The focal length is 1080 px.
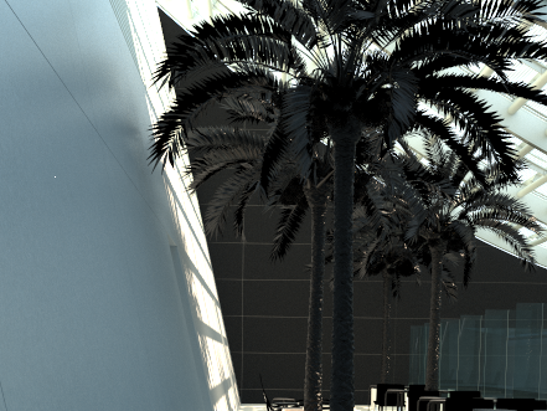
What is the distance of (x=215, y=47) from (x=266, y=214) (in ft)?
85.2

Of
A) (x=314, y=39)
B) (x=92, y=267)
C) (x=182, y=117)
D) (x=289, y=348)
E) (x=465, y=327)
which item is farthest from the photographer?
(x=289, y=348)

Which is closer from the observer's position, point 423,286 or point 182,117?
point 182,117

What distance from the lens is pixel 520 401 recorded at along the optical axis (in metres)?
18.7

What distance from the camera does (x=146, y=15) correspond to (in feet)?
86.6

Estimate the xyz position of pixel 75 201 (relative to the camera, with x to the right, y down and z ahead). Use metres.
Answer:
(-1.13, -0.02, 6.35)

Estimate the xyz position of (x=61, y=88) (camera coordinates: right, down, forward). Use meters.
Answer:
(-1.29, -0.68, 6.99)

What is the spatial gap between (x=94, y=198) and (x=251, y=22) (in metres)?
6.12

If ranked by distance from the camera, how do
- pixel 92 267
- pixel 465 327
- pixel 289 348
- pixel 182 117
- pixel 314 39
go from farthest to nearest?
pixel 289 348
pixel 465 327
pixel 314 39
pixel 182 117
pixel 92 267

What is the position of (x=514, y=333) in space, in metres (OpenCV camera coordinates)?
(5.08, 2.63, 23.00)

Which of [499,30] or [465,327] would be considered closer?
[499,30]

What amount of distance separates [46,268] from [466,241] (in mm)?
20633

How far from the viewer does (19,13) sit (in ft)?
19.6

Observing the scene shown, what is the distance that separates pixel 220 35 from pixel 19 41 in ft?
28.6

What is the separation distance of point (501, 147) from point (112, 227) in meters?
6.02

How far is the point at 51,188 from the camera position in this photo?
5.59m

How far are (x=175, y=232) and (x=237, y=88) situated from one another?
4.91m

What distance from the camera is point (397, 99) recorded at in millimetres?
11546

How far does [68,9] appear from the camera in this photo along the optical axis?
862cm

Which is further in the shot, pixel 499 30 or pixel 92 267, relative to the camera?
pixel 499 30

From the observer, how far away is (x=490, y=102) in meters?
25.5

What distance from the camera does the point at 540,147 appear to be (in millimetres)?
25367

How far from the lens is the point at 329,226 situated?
3785cm
